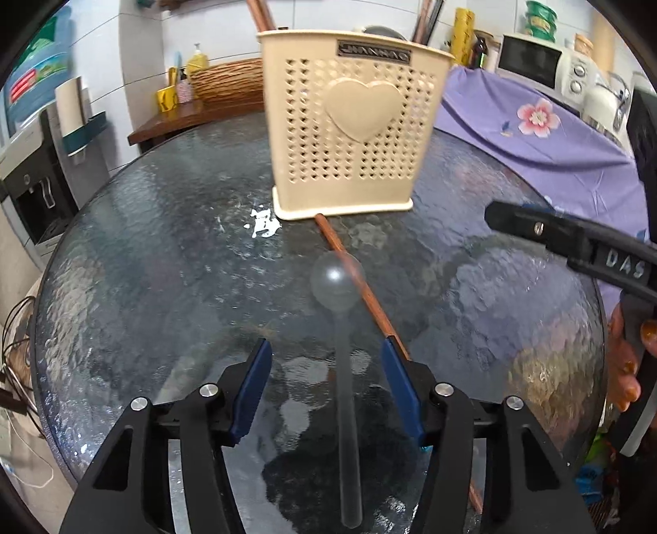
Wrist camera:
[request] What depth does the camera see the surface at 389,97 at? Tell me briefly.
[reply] The camera is separated from the surface at 389,97 by 141mm.
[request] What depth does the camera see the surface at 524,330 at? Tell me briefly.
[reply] The camera is separated from the surface at 524,330 by 151mm.
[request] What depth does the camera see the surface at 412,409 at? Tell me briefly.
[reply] The camera is separated from the surface at 412,409 by 72mm.
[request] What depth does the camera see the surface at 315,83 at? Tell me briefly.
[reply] The camera is separated from the surface at 315,83 by 127mm.
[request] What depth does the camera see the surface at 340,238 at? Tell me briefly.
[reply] The camera is separated from the surface at 340,238 by 203mm.
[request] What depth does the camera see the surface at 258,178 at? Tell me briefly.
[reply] The camera is separated from the surface at 258,178 by 269mm.
